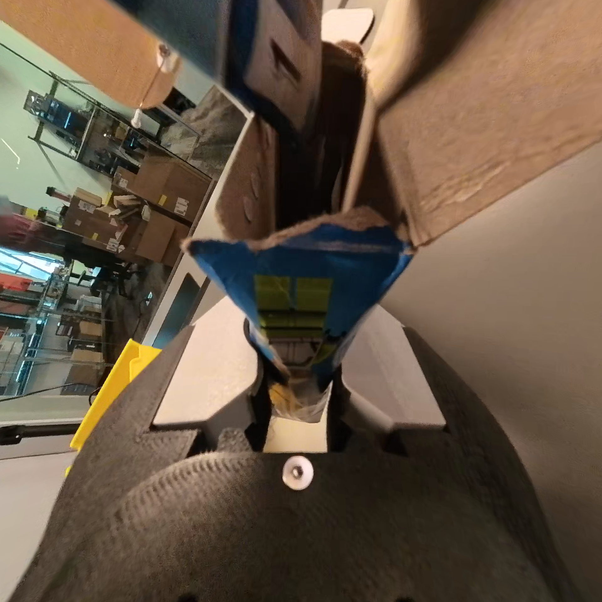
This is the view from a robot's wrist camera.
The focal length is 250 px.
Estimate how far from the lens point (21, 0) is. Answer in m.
I'd say 0.255 m.
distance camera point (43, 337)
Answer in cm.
Point (43, 337) sits about 368.5 cm away.
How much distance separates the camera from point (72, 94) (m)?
Looks like 4.013 m.
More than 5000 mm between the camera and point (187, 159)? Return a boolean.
false
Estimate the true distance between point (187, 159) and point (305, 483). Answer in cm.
Best guess: 429.4 cm.
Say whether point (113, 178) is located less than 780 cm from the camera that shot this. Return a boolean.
true
